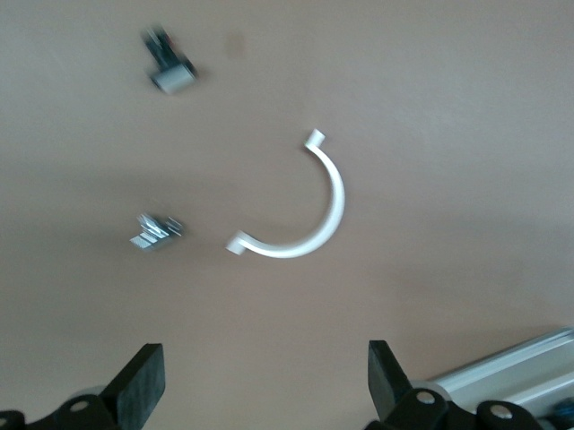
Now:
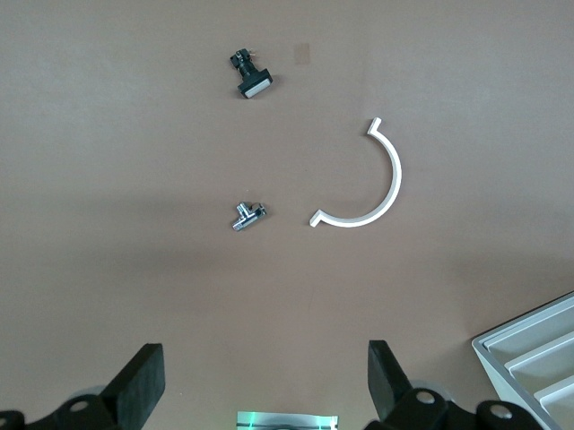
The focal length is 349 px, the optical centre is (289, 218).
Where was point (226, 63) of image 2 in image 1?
[140, 43]
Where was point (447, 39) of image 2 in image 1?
[406, 48]
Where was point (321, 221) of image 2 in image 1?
[246, 249]
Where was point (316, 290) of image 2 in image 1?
[234, 326]
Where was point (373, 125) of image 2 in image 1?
[312, 139]
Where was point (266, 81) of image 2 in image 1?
[188, 73]
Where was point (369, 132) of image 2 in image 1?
[308, 146]
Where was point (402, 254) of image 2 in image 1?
[338, 292]
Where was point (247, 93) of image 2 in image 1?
[160, 84]
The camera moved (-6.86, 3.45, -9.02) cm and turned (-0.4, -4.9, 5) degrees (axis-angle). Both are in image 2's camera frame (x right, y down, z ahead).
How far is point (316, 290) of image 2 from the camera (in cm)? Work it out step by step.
In image 1: (234, 326)
Lens distortion: small
Without the rotation = (234, 326) rotated by (0.4, 4.9, -5) degrees = (274, 325)
Parallax in x = 274 - 316 = -42 px
Pixels from centre = 274 - 289 = -15 px
Depth = (focal length * move right - pixels from centre * move ahead) / parallax = (349 * (-6.86) - (-15) * (-9.02)) / (-42) = (-2394.14 - 135.3) / (-42) = -2529.44 / (-42) = 60.2 cm
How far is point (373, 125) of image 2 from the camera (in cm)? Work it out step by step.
In image 1: (312, 139)
Lens distortion: small
Without the rotation = (312, 139) rotated by (0.4, 4.9, -5) degrees = (335, 133)
Parallax in x = 335 - 373 = -38 px
Pixels from centre = 335 - 289 = 46 px
Depth = (focal length * move right - pixels from centre * move ahead) / parallax = (349 * (-6.86) - 46 * (-9.02)) / (-38) = (-2394.14 - (-414.92)) / (-38) = -1979.22 / (-38) = 52.1 cm
